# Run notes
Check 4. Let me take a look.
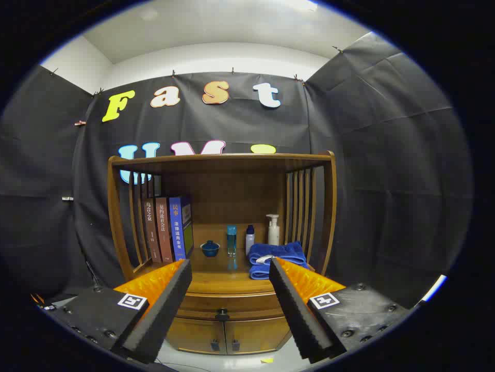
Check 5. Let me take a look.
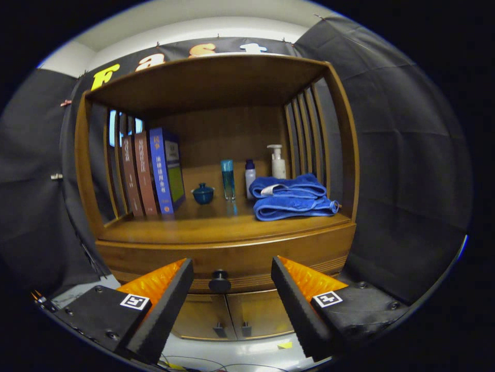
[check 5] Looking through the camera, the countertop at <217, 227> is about 0.331 m away.
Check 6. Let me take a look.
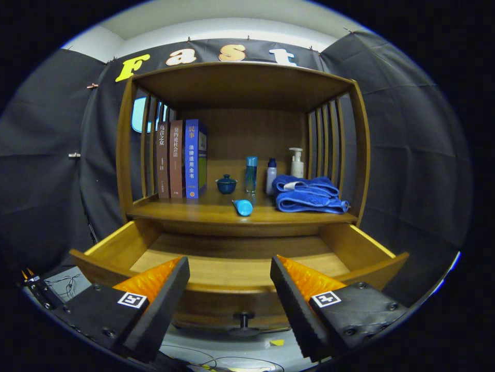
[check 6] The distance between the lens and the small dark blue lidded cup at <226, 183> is 0.541 m.
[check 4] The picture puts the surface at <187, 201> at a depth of 0.621 m.
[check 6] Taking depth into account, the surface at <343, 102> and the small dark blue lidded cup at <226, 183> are 0.986 m apart.
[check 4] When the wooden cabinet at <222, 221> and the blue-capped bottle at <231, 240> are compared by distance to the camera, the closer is the blue-capped bottle.
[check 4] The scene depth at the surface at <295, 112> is 1.253 m.
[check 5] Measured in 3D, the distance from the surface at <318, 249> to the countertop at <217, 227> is 0.208 m.
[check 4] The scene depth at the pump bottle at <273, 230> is 0.675 m.
